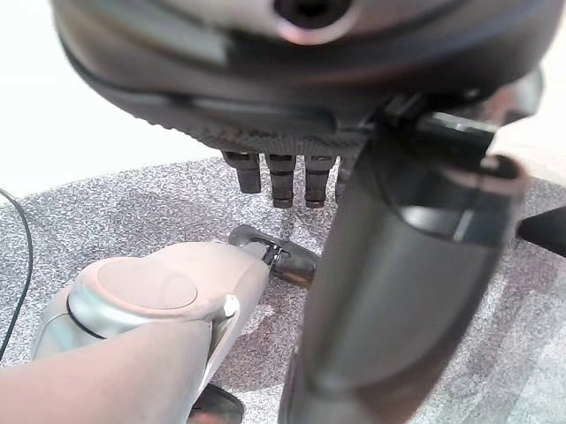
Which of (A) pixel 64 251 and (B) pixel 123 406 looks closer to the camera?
(B) pixel 123 406

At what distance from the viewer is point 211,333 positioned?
190 mm

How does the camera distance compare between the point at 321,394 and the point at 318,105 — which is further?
the point at 321,394

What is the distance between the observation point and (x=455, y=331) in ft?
0.20

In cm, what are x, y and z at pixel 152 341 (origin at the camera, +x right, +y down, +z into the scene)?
(-7.4, 6.1, 14.0)

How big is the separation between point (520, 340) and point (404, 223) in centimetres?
72.4

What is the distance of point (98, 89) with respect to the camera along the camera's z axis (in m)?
0.06

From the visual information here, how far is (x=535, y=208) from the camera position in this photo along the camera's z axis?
1.786ft

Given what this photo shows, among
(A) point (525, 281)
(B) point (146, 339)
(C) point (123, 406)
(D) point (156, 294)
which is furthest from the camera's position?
(A) point (525, 281)

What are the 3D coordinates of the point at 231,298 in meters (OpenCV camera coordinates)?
(-0.053, 0.062, 0.222)

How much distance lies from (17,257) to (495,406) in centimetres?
96.2

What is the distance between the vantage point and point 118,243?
46.8 cm

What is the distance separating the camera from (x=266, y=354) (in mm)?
512

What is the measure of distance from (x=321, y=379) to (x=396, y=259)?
4.5cm

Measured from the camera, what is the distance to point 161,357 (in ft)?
0.44

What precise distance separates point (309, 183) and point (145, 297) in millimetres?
132

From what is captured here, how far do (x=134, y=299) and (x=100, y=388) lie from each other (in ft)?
0.24

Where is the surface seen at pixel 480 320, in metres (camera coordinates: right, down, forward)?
(0.383, 0.199, 0.550)

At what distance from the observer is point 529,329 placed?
0.56 meters

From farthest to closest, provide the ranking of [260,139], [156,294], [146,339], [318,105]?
1. [156,294]
2. [146,339]
3. [260,139]
4. [318,105]

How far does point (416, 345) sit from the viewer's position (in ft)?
0.21

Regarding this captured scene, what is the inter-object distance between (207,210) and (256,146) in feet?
1.38

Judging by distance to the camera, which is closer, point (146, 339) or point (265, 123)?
point (265, 123)
